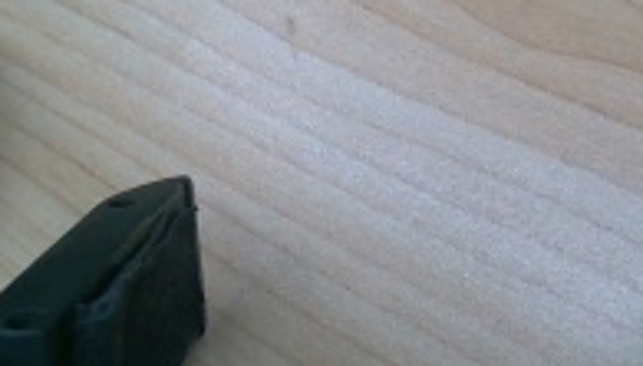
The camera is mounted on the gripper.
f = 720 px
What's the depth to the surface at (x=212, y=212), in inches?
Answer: Approximately 4.5 inches.
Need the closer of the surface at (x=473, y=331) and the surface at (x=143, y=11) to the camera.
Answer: The surface at (x=473, y=331) is the nearer one.
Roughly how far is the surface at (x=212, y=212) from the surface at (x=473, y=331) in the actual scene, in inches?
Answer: It's about 1.7 inches.
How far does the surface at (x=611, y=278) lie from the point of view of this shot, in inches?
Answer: The depth is 4.0 inches.
